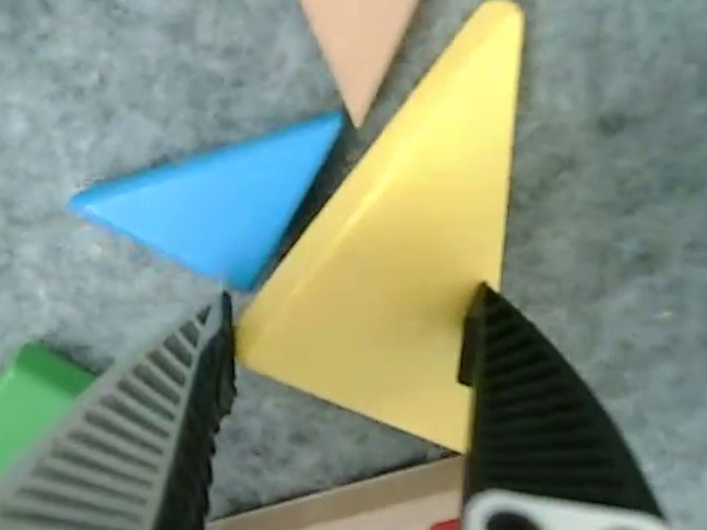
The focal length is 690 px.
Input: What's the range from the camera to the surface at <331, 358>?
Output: The camera is 13.2 centimetres from the surface at <331, 358>.
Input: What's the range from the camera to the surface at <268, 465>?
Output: The camera is 14.9 centimetres from the surface at <268, 465>.
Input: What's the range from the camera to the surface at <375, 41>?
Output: The camera is 10.3 centimetres from the surface at <375, 41>.
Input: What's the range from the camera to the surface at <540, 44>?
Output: The camera is 11.0 centimetres from the surface at <540, 44>.
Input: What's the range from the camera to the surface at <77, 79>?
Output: The camera is 10.8 centimetres from the surface at <77, 79>.
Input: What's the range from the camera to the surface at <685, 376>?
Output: The camera is 14.3 centimetres from the surface at <685, 376>.
